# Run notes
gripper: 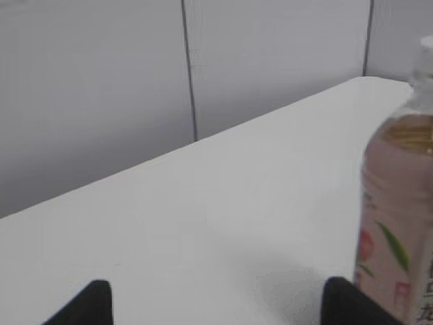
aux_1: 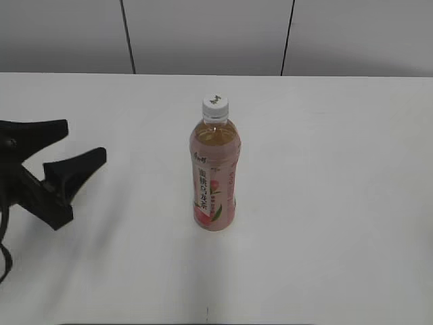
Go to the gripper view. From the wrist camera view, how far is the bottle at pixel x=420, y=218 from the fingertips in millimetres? ~137mm
